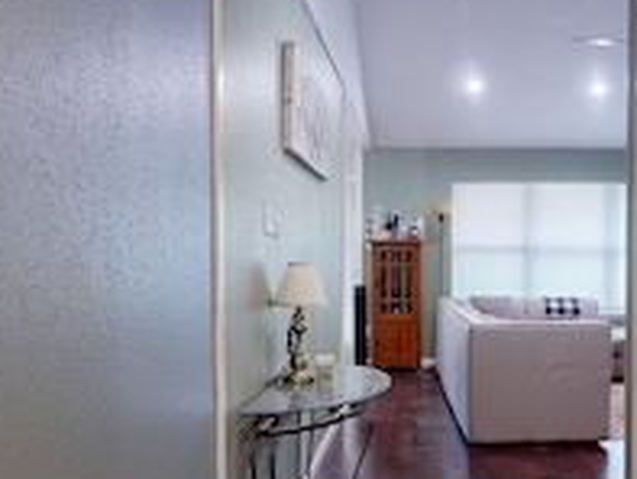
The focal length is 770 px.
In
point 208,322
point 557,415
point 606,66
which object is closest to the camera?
point 208,322

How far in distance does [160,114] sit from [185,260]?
1.25 ft

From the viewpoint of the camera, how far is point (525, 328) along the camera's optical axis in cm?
454

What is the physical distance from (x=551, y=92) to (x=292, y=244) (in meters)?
4.53

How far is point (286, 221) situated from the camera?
11.3 ft

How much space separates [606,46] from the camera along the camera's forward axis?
648 cm

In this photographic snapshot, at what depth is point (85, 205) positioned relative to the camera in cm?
147

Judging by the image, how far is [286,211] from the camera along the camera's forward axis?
3454 mm

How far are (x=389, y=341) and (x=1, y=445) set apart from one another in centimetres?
675

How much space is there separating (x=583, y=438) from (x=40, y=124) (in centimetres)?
404

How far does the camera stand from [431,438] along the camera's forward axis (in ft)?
15.9

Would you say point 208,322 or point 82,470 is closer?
point 82,470

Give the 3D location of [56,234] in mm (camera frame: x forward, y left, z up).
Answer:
(1365, 413, 3)

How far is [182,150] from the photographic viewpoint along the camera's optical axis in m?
2.01

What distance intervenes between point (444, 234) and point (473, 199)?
1.78 feet

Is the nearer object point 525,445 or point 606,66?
point 525,445

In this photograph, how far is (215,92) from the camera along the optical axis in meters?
2.24

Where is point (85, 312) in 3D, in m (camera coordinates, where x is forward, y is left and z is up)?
(1.46, 0.40, -0.13)

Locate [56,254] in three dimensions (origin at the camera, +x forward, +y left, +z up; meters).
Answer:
(1.36, 0.41, -0.03)

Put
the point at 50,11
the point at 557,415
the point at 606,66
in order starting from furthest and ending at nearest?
the point at 606,66 → the point at 557,415 → the point at 50,11

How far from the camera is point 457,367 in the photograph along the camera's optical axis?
5.14 meters

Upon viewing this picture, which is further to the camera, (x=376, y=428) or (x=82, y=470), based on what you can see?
(x=376, y=428)

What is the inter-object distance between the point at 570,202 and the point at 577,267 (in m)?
0.74
